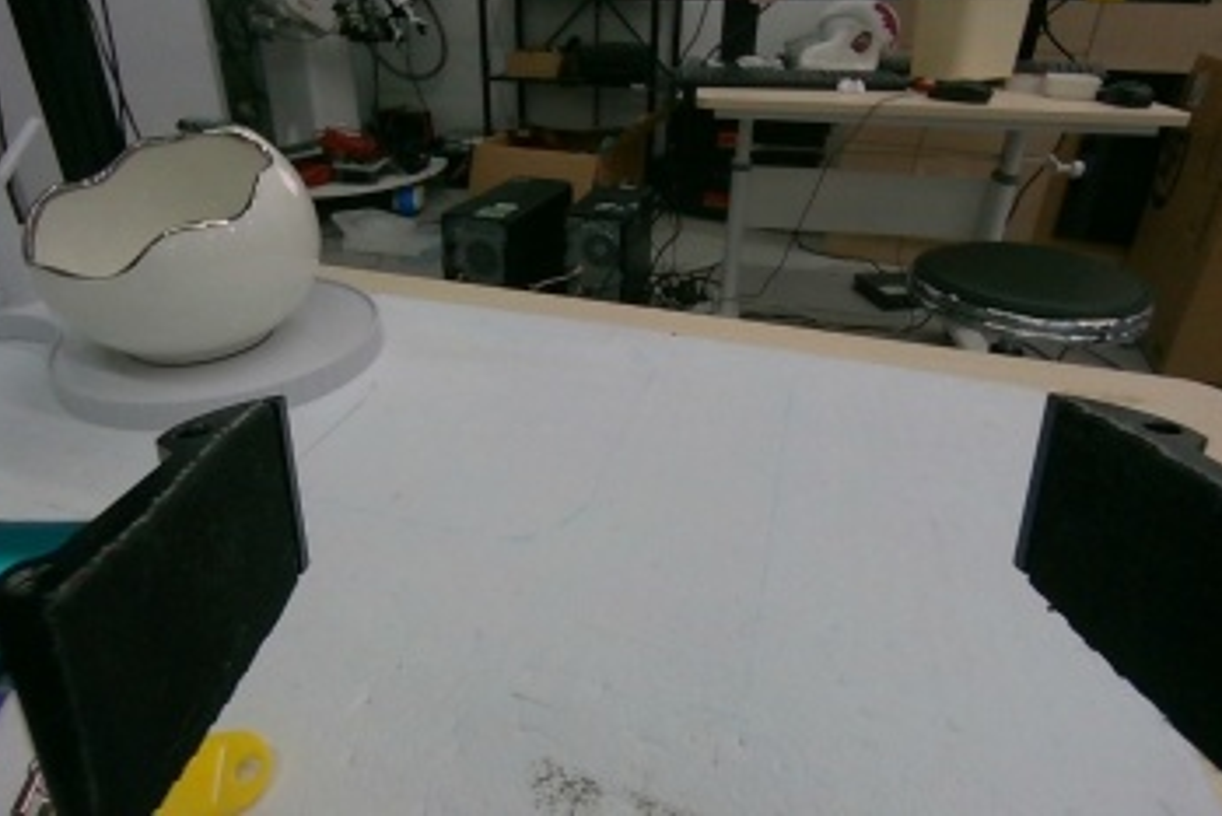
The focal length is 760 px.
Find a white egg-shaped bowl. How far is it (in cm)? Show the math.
Location: (173, 246)
Edges: (57, 313), (304, 190)
Apparent span = sqrt((304 - 57)**2 + (313 - 190)**2) = 276 px
Actual span ~ 12.5 cm
Distance from the camera = focal length * actual span / apparent span = 760 * 12.5 / 276 = 34.4 cm
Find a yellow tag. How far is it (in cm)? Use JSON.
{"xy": [236, 775], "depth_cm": 19.7}
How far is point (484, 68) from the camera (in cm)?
308.4
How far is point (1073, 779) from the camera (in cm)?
20.1
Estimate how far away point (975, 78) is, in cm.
139.3
